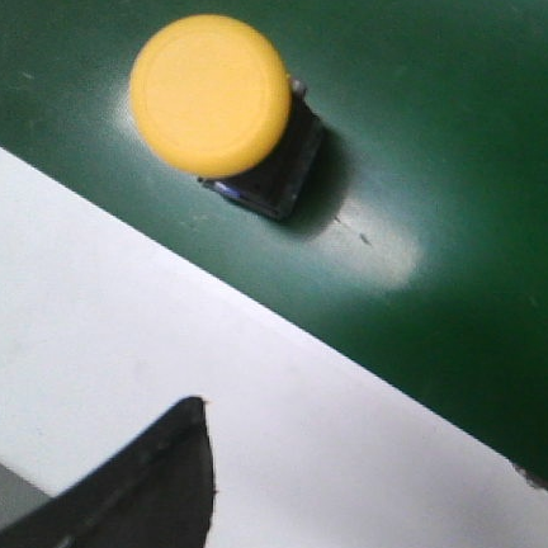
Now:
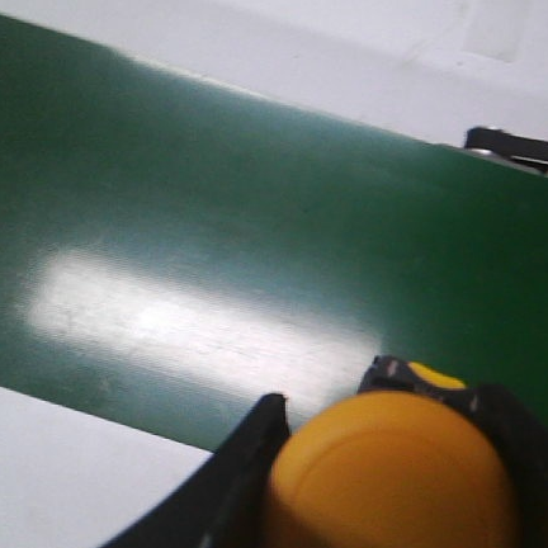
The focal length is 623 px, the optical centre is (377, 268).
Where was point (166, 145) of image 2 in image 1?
[374, 1]
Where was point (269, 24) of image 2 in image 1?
out of view
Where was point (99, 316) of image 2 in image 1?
hidden
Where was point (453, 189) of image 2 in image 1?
out of view
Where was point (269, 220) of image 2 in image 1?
[474, 120]
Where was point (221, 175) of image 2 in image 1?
[430, 53]
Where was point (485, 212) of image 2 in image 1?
out of view
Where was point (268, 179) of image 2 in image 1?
[483, 70]
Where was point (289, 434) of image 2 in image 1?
on the gripper
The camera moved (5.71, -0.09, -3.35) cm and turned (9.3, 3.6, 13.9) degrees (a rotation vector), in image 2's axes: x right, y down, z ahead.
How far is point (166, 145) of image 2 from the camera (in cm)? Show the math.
In image 1: (374, 1)
Lens distortion: small
Corrected for the turn = (374, 1) rotated by (-9.3, -3.6, -13.9) degrees = (287, 124)
Disparity in x = 287 - 166 = 121 px
Pixels from centre = 287 - 377 = -90 px
Depth = (focal length × move right - pixels from centre × move ahead) / disparity = (623 × 5.71 - (-90) × (-3.35)) / 121 = (3557.33 - 301.5) / 121 = 3255.83 / 121 = 26.9 cm
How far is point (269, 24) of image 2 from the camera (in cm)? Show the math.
In image 1: out of view, so can't triangulate
Depth by eye ≈ 36.4 cm
